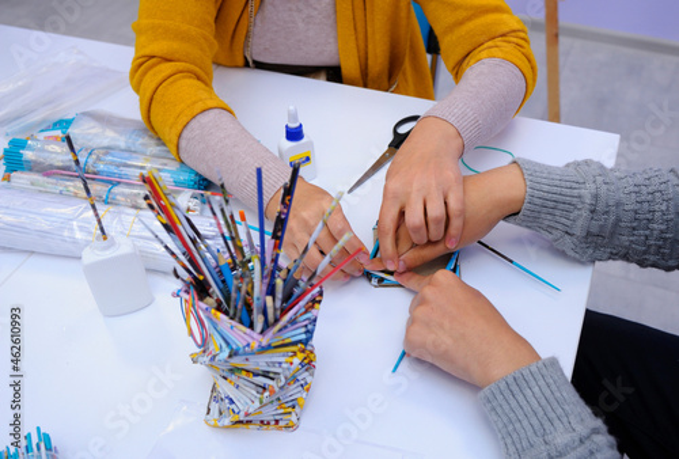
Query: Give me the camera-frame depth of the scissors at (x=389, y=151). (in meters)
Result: About 1.058 meters
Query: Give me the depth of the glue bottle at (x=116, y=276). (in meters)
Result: About 0.854 meters
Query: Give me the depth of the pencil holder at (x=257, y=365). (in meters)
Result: About 0.724 meters
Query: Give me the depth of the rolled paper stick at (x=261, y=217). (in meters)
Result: About 0.693 meters
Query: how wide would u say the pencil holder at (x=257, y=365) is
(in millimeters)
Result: About 96 millimeters
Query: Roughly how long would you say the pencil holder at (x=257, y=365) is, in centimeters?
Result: About 14.7 centimeters
